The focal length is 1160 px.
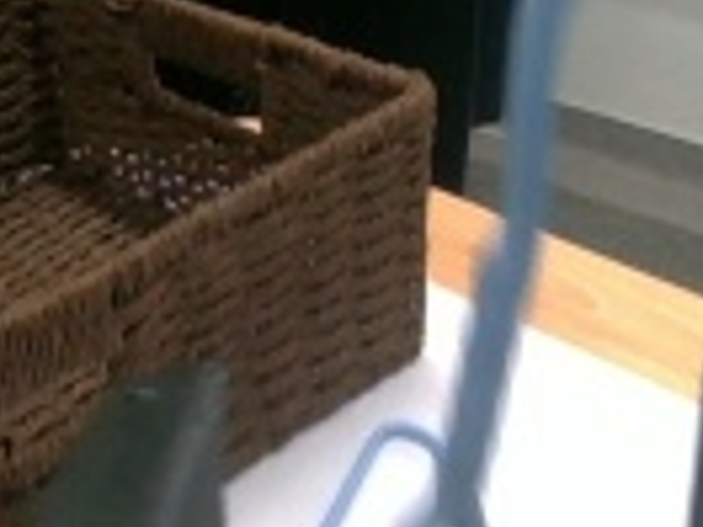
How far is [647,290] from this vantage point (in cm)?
56.1

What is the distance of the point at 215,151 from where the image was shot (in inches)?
21.05

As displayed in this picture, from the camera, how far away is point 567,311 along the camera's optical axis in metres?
0.55

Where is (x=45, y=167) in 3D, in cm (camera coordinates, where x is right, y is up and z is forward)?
(-16.2, 5.0, 62.5)

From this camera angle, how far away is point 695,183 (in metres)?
1.96

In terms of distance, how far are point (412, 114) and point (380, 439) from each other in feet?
0.40

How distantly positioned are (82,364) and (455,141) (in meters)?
1.35

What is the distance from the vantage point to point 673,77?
189.7 centimetres

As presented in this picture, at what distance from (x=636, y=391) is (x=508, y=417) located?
5.6cm

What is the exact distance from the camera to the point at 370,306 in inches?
17.63

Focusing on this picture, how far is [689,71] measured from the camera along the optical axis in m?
1.88

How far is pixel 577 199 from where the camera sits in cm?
196.7

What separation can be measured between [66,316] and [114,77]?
0.25 meters

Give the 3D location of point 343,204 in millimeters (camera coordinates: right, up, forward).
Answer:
(-3, 20, 412)

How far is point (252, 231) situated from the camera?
384 mm

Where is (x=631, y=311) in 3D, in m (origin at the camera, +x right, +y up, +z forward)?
(0.132, -0.023, 0.546)

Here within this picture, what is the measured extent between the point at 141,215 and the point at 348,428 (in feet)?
0.63

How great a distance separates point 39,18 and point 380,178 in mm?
250
